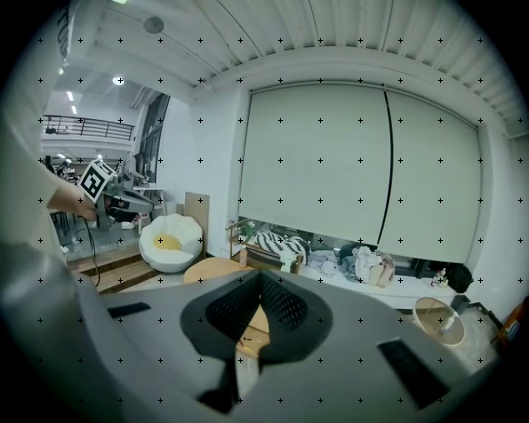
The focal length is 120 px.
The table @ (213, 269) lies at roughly 1.01 metres from the camera.
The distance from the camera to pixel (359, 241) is 1.11 metres.
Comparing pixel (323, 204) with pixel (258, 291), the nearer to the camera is pixel (258, 291).
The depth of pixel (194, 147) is 1.77 metres.
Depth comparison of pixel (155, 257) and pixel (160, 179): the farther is pixel (160, 179).
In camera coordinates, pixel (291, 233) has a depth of 1.78 metres.
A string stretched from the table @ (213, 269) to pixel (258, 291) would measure 1.10 metres.
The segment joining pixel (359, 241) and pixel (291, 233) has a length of 0.91 metres.
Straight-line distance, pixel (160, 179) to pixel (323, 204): 3.32 metres.
